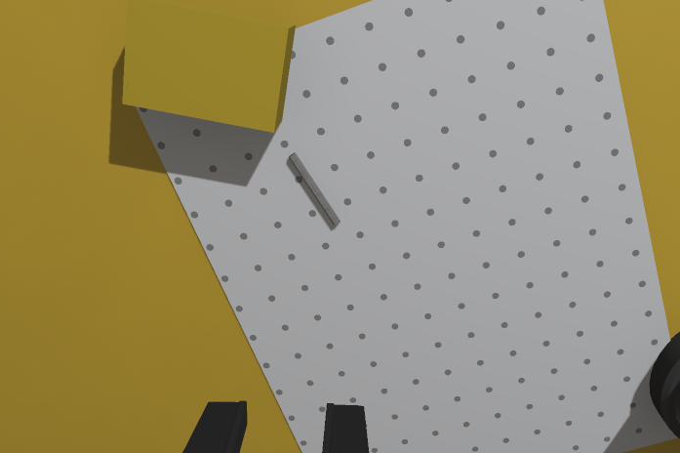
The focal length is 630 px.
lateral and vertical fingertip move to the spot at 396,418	right by 3.8 centimetres, down by 17.0 centimetres
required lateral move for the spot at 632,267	right
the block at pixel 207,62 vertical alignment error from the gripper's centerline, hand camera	up by 6.2 centimetres
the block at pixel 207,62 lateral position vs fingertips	left by 5.7 centimetres
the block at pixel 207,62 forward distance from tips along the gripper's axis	18.4 centimetres
